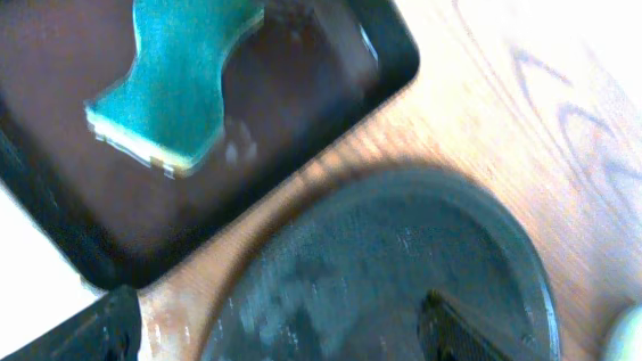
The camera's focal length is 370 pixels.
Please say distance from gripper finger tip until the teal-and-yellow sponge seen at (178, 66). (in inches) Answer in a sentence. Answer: The teal-and-yellow sponge seen at (178, 66) lies roughly 6.6 in from the fingertips.
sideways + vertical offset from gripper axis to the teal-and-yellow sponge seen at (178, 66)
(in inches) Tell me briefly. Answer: Shift 2.4 in to the left and 1.4 in up.
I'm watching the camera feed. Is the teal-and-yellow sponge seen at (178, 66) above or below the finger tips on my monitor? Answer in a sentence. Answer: In the frame, the teal-and-yellow sponge seen at (178, 66) is above the finger tips.
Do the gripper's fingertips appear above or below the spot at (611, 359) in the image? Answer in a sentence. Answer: The gripper's fingertips appear above the spot at (611, 359) in the image.
